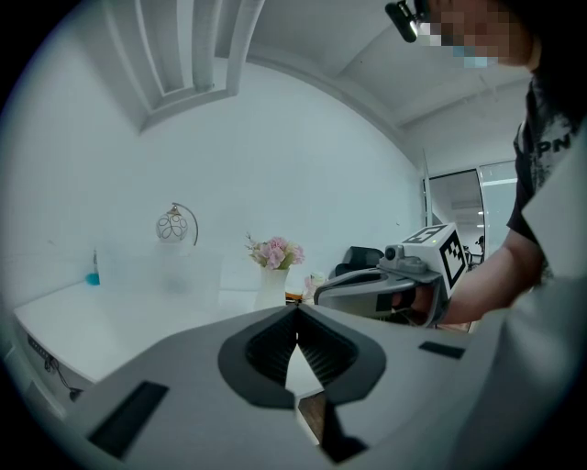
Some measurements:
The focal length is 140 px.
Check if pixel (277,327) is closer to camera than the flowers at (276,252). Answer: yes
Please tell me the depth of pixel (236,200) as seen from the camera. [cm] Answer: approx. 69 cm
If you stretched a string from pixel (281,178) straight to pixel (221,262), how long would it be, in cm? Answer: approx. 58 cm
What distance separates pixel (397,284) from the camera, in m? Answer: approx. 0.13 m
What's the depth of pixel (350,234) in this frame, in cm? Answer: approx. 102 cm
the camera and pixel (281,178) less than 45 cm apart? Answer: no
